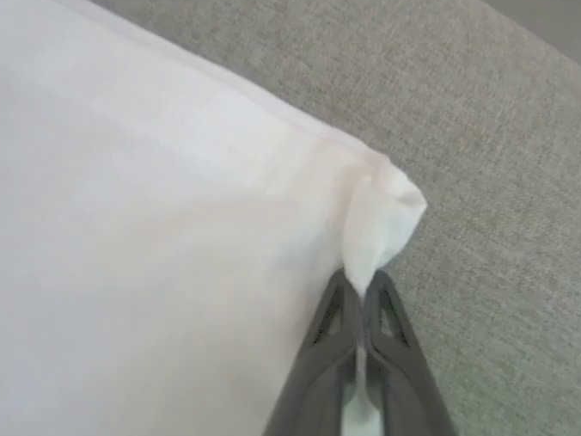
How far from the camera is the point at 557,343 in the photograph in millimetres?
96

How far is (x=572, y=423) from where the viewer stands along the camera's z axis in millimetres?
92

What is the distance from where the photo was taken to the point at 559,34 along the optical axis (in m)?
0.482

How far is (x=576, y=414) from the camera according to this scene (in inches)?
3.63

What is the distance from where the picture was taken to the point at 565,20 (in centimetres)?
48.2
